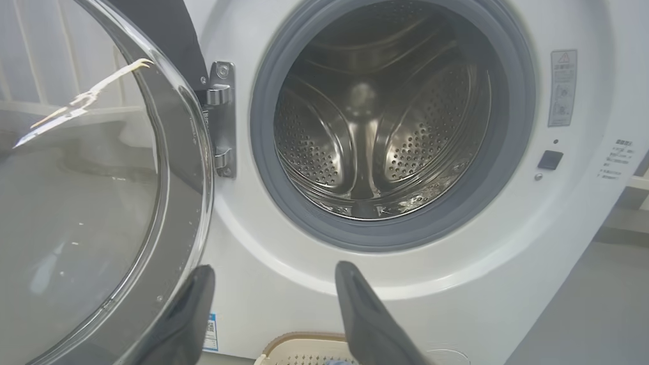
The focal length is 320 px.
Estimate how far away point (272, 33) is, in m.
0.33
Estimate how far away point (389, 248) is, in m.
0.45
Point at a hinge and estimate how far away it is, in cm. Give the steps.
Pixel: (220, 105)
Edge pixels: (218, 61), (221, 176)
Size in the image = √((221 − 218)² + (176 − 61)²) = 115 px
Actual size ≈ 13.9 cm
Distance = focal length × actual size / size in the image = 320 × 13.9 / 115 = 38.7 cm
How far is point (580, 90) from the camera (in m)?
0.32
